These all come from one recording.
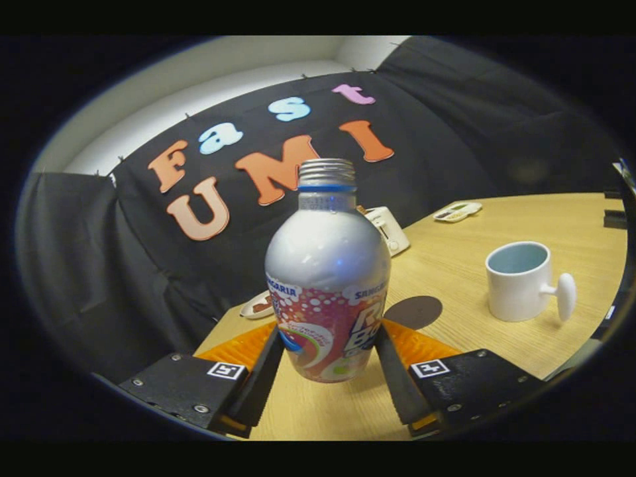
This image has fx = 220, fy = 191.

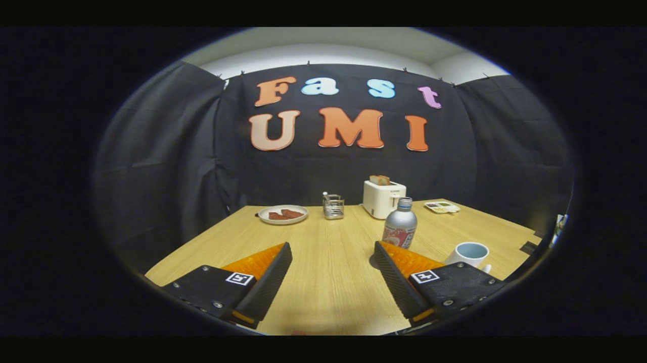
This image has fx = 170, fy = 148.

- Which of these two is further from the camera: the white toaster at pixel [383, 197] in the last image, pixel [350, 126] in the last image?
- pixel [350, 126] in the last image
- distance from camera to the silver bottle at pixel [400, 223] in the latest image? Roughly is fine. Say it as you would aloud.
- twenty-eight centimetres
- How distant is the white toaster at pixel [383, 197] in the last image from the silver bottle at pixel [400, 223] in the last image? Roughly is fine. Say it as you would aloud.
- twenty-nine centimetres
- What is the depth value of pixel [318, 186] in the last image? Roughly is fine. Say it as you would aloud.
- seventy-nine centimetres
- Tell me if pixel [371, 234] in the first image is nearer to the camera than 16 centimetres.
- yes
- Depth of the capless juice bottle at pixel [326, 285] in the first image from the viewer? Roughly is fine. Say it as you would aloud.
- nine centimetres
